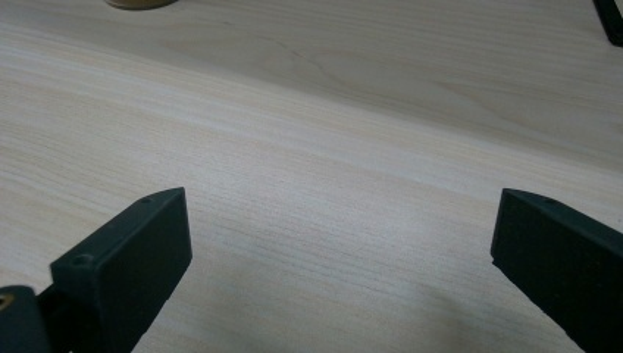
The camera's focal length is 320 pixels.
depth reading for the surface at 462,130:
20.9 centimeters.
the surface at 263,264 vs the surface at 78,172 closest:
The surface at 263,264.
closer one (the surface at 535,86, the surface at 130,274):
The surface at 130,274.
depth to the surface at 272,131:
20.0 centimeters.
